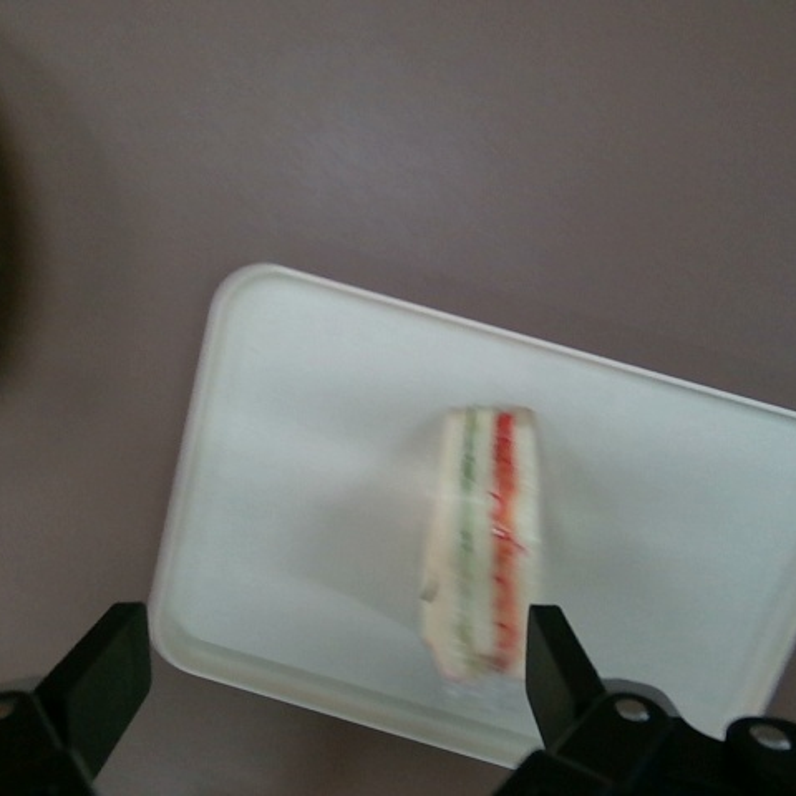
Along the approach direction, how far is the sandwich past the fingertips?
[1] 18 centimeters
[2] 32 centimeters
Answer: [1]
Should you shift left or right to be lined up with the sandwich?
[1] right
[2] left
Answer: [1]
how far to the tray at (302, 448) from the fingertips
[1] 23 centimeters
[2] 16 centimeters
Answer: [1]
